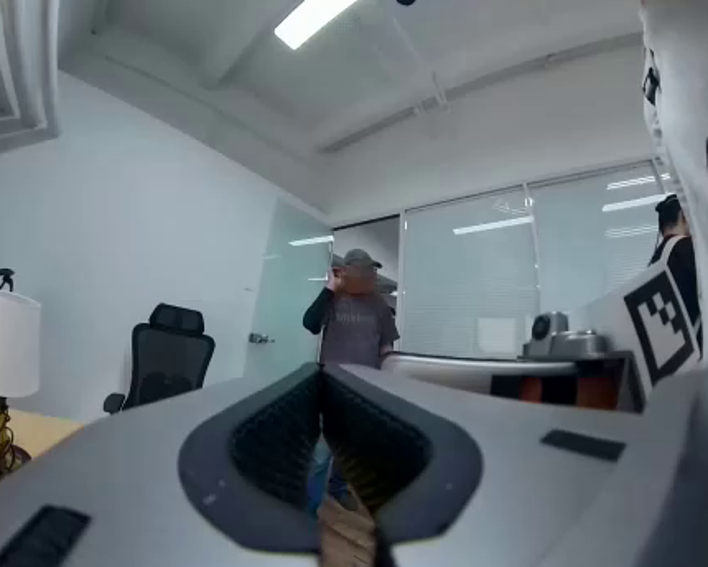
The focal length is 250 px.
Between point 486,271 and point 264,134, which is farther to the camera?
point 264,134

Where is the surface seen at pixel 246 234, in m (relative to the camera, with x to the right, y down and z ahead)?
(-0.927, -0.408, 1.982)

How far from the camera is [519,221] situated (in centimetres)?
172.9

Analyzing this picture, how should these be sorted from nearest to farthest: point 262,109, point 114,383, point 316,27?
point 316,27, point 114,383, point 262,109

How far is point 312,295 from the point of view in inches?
100.69

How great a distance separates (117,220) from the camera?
116.8 cm

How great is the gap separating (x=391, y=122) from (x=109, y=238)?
111.28 inches

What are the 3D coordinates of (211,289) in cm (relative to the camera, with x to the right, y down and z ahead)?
(-109.7, 7.2, 174.6)

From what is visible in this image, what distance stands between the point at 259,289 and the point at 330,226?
115.0cm

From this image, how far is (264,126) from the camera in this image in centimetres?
215.2

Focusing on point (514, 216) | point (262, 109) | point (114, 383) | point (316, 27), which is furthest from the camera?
point (262, 109)

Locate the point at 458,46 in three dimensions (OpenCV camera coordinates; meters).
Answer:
(0.980, -1.916, 1.500)

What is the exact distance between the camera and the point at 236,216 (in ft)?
6.246

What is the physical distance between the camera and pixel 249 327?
2.000 metres

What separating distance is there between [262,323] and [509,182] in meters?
2.359

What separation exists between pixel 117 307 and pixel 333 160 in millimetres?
2749

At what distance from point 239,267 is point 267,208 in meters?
0.639

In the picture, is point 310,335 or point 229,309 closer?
point 229,309

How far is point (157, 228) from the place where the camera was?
1.395 m

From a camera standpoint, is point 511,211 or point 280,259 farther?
point 280,259

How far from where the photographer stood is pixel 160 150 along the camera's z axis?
1352 millimetres

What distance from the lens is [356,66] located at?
1.766 metres

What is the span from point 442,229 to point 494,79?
5.077 feet
